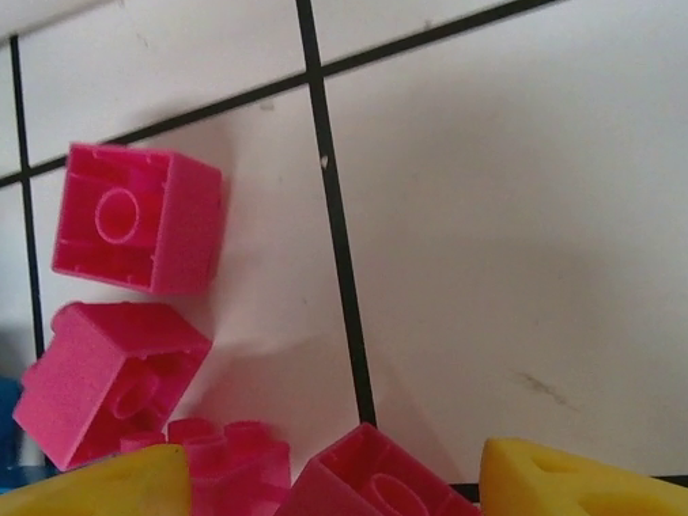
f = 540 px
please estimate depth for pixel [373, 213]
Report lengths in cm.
12.5 centimetres
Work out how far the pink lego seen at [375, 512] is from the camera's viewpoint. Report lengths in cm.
9.0 centimetres
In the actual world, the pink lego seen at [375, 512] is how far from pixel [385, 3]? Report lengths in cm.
11.0 centimetres
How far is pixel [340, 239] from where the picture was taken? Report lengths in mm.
127 millimetres
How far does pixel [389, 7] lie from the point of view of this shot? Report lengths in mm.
127 millimetres
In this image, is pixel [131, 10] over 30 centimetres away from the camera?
no
